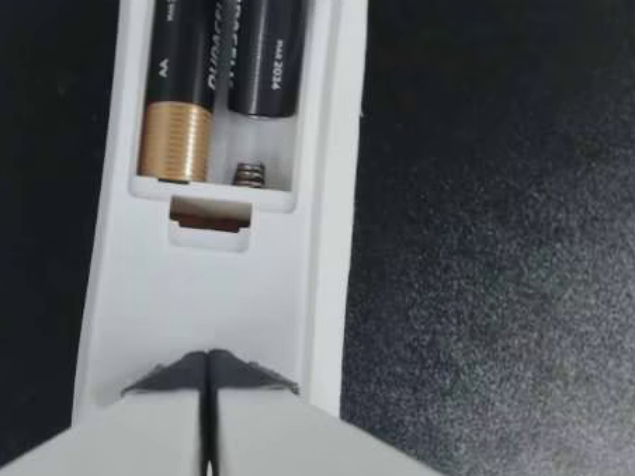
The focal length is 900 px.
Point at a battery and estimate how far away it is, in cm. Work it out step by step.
Pixel: (269, 31)
Opposite edges: (233, 54), (301, 60)
Size in pixels = √((301 - 233)² + (60 - 54)²) = 68 px
True size ≈ 1.4 cm
Depth = focal length × true size / size in pixels = 900 × 1.4 / 68 = 18.5 cm
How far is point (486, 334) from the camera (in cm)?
19.4
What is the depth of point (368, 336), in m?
0.19
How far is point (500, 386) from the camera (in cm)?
19.3
